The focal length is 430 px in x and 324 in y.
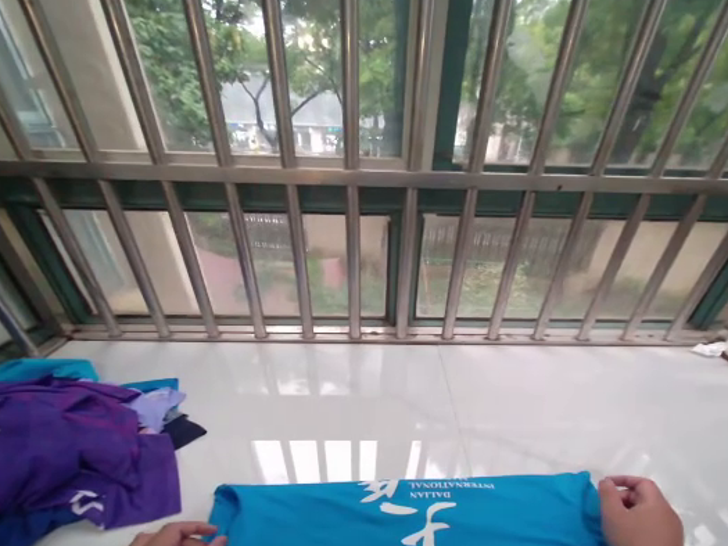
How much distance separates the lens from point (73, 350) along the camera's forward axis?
3.106 feet

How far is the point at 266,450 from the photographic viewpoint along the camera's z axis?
115.2 cm

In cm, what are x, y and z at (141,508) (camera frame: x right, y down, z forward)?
(-28.0, 38.4, 48.6)

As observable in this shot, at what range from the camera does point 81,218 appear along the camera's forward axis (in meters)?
2.276

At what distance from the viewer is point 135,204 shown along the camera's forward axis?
87.9 cm

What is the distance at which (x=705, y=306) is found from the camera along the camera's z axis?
3.160ft

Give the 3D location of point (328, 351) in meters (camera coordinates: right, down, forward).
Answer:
(-0.079, 0.231, 0.945)

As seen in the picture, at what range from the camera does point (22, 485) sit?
0.458m

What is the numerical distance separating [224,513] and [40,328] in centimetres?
70.7

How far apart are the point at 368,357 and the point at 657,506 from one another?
655 millimetres

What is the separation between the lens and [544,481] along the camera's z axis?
0.503 metres

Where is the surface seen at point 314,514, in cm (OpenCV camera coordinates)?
(-6.1, 38.2, 45.7)

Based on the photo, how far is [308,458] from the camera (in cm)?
117.7

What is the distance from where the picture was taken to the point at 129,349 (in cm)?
94.1
